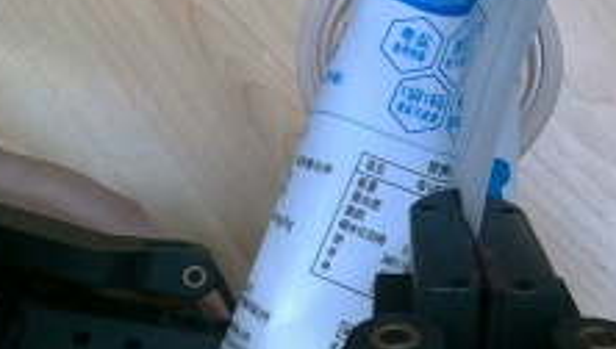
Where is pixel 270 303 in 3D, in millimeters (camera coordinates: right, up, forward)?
(-7, -25, 119)

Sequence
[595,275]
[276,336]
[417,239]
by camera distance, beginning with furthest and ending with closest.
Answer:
[595,275], [276,336], [417,239]

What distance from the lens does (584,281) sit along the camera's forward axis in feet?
0.800

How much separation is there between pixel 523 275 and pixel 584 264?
7.56 inches

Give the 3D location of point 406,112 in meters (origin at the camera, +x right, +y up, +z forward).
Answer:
(0.022, 0.014, 0.131)

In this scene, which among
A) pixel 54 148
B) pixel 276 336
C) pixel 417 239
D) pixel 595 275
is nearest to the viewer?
pixel 417 239

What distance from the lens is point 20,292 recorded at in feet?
0.442

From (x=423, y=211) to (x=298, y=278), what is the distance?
0.030 metres

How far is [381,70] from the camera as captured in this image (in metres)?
0.134

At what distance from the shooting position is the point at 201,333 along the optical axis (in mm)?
136

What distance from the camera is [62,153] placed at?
0.285 m

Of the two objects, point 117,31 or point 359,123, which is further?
point 117,31

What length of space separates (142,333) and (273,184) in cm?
14.1

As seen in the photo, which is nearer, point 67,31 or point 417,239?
point 417,239

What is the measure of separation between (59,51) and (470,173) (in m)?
0.236

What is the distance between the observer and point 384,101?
0.433ft

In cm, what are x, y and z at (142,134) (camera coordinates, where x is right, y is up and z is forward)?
(-7.0, 1.7, 28.2)

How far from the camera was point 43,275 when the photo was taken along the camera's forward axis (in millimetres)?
133

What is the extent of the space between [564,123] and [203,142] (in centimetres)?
16.0

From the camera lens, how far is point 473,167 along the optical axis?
11.1 centimetres

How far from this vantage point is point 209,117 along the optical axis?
0.280m

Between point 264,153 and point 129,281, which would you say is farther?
point 264,153

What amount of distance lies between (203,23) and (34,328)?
0.186 meters
